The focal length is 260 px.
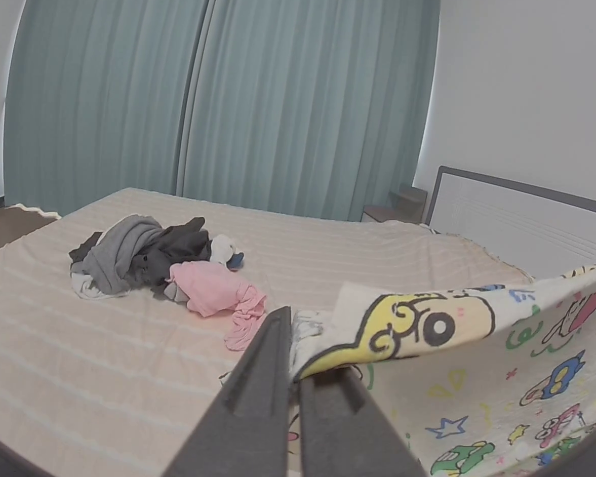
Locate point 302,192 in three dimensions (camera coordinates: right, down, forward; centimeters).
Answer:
(3.2, -31.5, 180.6)

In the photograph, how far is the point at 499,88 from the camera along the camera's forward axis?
1079mm

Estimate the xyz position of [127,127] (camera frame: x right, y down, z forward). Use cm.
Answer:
(-113.8, -68.1, 142.7)

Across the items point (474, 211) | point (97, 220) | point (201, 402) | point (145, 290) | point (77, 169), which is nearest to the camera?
point (201, 402)

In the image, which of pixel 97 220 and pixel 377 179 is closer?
pixel 97 220

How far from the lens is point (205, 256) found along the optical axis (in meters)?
0.671

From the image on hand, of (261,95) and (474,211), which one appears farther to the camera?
(261,95)

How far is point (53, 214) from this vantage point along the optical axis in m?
1.577

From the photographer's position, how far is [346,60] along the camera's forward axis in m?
1.488

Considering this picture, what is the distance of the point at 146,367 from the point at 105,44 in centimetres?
194.1

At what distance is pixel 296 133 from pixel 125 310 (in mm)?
1444

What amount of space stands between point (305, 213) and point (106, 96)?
63.62 inches

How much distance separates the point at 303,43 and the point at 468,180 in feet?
4.458

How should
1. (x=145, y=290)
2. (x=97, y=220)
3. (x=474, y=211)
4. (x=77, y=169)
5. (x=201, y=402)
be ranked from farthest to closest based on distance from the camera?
(x=77, y=169) → (x=474, y=211) → (x=97, y=220) → (x=145, y=290) → (x=201, y=402)

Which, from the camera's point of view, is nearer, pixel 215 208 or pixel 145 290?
pixel 145 290

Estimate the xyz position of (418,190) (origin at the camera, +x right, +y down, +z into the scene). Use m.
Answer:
(0.882, -0.325, 1.795)

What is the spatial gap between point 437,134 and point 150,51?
207.0cm

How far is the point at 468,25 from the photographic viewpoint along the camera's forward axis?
46.94 inches

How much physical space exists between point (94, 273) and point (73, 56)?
178.1 cm

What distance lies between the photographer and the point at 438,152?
1642 mm

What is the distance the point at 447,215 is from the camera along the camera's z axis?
1522mm

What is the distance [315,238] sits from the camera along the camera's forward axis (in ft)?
4.095

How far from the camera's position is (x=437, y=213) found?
162.1 centimetres
